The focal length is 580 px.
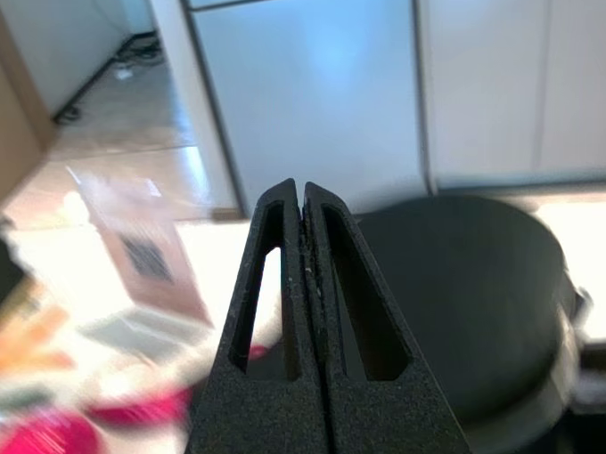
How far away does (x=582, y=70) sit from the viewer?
1679 millimetres

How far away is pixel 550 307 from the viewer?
21.8cm

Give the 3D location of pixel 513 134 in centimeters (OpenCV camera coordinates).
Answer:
(64.6, -28.4, 184.4)

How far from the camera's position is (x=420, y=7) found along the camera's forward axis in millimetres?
1619

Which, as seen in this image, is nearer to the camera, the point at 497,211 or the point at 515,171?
the point at 497,211

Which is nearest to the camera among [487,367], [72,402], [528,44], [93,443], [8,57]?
[487,367]

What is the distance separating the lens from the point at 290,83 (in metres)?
1.81

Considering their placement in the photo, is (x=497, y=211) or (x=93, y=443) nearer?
(x=497, y=211)

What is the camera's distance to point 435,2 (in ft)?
5.31

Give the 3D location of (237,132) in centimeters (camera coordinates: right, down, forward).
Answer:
(-22.8, -32.2, 195.6)

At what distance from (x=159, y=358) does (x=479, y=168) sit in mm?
1627

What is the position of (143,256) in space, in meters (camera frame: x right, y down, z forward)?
(-0.142, 0.027, 0.500)

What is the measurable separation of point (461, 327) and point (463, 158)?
179.2 centimetres

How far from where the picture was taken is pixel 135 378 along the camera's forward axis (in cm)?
49.7

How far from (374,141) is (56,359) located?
1507 millimetres

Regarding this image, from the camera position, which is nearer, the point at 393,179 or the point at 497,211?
the point at 497,211

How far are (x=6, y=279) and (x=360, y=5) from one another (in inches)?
51.02

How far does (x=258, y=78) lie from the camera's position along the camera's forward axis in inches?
71.26

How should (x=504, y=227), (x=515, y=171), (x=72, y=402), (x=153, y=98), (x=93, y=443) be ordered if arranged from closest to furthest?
(x=504, y=227)
(x=93, y=443)
(x=72, y=402)
(x=515, y=171)
(x=153, y=98)

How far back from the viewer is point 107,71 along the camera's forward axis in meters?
3.59

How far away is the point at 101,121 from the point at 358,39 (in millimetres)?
1873

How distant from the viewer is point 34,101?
278.3 cm

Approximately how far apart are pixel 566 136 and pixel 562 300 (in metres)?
1.76
